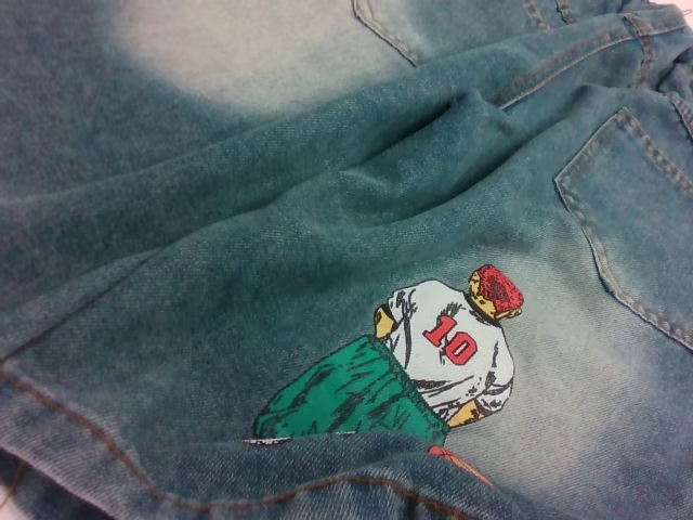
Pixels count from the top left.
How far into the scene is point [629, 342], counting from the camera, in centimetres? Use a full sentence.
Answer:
Point [629, 342] is at a depth of 30.1 centimetres.
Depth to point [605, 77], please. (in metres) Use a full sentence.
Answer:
Point [605, 77] appears at a camera distance of 0.393 metres.
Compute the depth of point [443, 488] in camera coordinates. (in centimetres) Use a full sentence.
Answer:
The distance from the camera to point [443, 488] is 17.8 centimetres.
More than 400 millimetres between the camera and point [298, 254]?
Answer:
No.
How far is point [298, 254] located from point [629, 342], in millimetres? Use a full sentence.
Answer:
The 3D distance between point [298, 254] and point [629, 342] comes to 168 millimetres.
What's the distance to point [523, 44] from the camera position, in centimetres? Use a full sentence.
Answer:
Relative to the camera, point [523, 44] sits at a depth of 34.5 centimetres.
